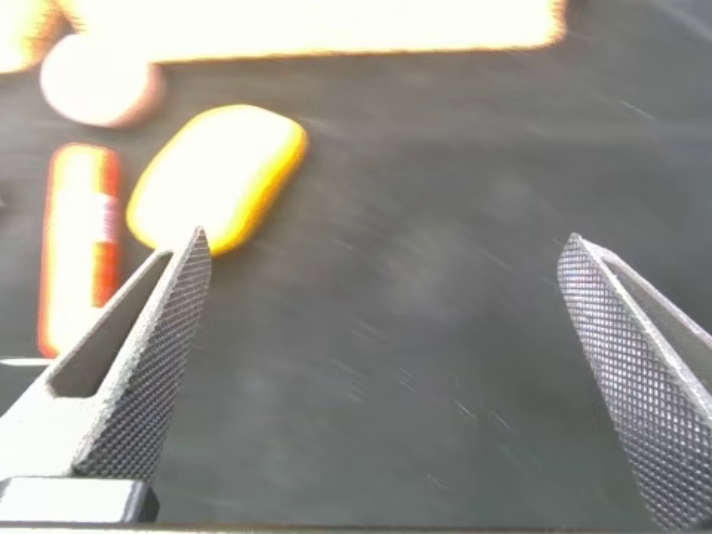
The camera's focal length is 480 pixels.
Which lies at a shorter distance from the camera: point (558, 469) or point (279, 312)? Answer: point (558, 469)
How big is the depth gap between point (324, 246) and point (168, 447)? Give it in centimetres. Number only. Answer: 5
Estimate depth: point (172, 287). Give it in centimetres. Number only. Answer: 11
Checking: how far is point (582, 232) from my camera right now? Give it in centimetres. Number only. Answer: 29
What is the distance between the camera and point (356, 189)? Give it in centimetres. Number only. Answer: 33
